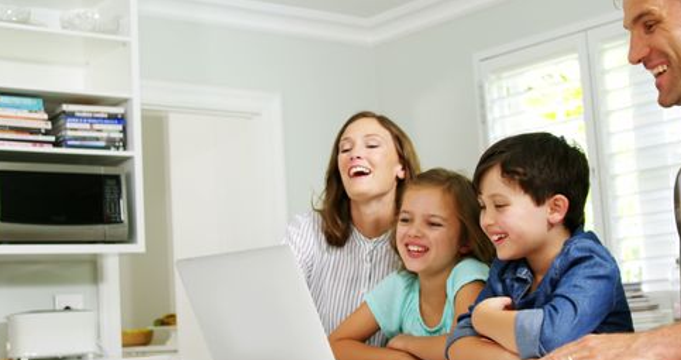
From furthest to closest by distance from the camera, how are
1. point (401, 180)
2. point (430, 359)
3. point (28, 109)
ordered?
point (28, 109), point (401, 180), point (430, 359)

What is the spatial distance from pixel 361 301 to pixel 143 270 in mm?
4578

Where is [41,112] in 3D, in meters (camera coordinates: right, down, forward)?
(-1.12, -0.25, 3.87)

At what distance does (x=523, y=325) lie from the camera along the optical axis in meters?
1.52

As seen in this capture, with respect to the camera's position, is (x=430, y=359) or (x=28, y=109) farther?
(x=28, y=109)

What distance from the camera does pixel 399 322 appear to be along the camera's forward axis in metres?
1.98

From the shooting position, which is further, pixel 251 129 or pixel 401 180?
pixel 251 129

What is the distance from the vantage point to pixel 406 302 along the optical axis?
1.98 metres

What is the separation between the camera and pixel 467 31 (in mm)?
4927

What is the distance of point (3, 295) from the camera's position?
4.01 metres

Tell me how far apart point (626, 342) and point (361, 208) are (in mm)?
1101

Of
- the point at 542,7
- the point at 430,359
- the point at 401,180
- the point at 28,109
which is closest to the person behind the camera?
the point at 430,359

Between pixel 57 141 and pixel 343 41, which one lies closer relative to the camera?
pixel 57 141

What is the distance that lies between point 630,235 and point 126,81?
2133 mm

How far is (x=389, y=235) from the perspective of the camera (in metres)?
2.23

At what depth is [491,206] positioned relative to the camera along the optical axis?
5.68ft

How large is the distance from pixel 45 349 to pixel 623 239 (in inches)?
91.3

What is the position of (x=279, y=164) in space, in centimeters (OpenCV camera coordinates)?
(-29, -8, 493)

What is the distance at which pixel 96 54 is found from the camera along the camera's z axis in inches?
165

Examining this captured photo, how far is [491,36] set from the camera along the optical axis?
4799mm

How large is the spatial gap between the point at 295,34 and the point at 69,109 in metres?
1.56

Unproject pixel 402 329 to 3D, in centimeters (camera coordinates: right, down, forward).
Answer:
(12, 29, 198)

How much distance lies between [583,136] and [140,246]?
1931mm
